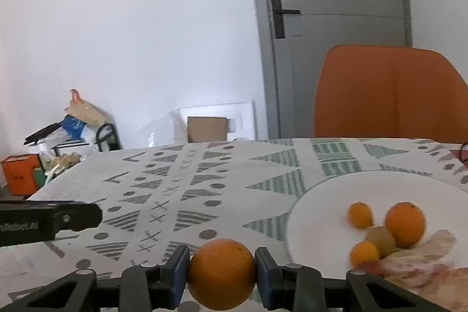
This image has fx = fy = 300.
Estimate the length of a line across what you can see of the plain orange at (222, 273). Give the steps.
Actual size ~ 3.2 cm
Edges: (222, 238), (222, 311)
Size in the image = 311 - 238 = 73 px
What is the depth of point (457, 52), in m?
0.888
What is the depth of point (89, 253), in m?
0.292
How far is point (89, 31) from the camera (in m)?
1.635
